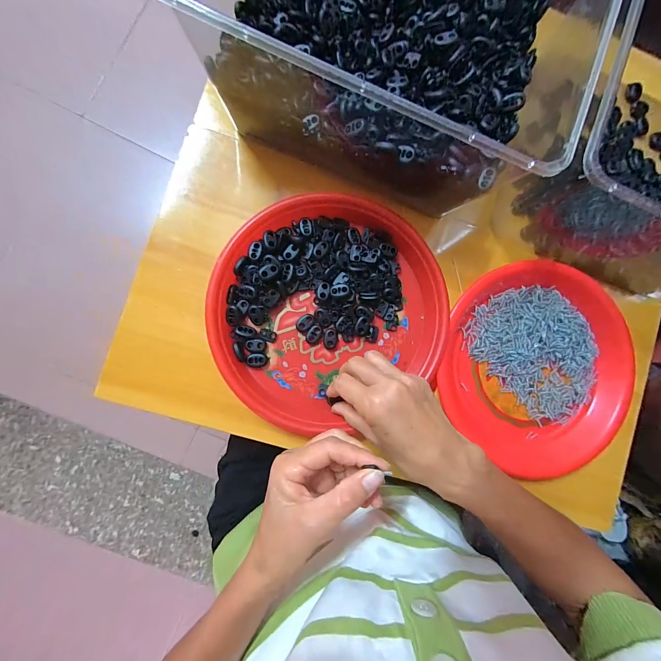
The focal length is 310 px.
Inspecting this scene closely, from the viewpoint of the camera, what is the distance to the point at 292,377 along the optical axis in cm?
32.3

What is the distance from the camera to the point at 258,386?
312 mm

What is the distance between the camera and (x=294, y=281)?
319 mm

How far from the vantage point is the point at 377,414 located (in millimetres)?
244

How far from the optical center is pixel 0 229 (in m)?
1.192

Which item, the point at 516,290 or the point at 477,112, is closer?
the point at 477,112

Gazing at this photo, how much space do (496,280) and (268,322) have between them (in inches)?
10.02

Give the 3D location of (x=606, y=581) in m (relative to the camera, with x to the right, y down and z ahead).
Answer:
(0.234, 0.213, 0.259)

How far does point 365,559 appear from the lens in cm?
25.4

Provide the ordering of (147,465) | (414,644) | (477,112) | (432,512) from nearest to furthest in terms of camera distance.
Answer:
(414,644)
(477,112)
(432,512)
(147,465)

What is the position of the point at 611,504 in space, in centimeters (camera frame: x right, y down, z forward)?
(33.9, 21.0, 36.8)

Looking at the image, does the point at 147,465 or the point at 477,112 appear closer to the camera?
the point at 477,112

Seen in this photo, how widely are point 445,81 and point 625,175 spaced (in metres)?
0.257

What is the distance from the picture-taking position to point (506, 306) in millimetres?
347

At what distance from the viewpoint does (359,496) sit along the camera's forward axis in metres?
0.213

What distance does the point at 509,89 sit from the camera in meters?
0.283

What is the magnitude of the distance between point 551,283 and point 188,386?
0.423m

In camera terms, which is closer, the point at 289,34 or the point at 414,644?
the point at 414,644

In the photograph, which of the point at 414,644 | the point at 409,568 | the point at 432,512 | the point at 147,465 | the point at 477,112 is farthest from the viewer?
the point at 147,465

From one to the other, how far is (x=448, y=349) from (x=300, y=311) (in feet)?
0.539

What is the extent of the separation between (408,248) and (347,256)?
0.216ft

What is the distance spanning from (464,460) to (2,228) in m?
1.761

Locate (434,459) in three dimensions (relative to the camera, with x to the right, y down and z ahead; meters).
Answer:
(0.082, 0.101, 0.239)
